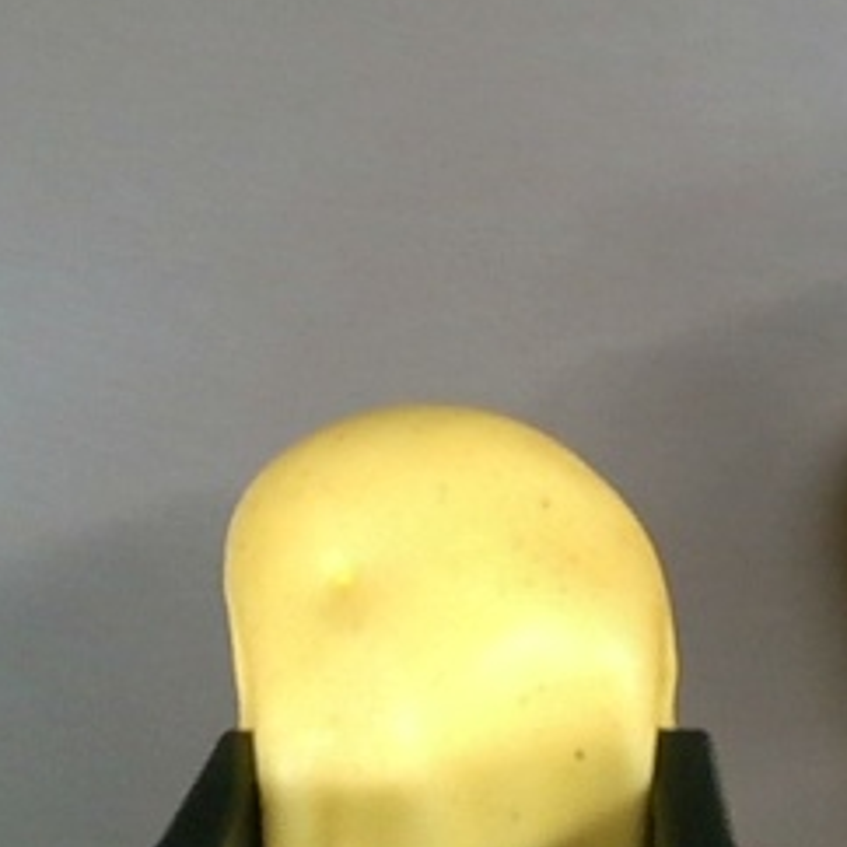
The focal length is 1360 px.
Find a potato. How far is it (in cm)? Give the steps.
Pixel: (453, 705)
Endpoints: (255, 786), (647, 801)
Size in pixels = √((647 − 255)² + (801 − 786)²) = 392 px
Physical size ≈ 4.2 cm
Depth = focal length × physical size ÷ size in pixels = 1360 × 4.2 ÷ 392 = 14.6 cm
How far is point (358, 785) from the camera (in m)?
0.140
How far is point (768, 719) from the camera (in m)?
0.294
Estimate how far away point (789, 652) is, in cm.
29.4
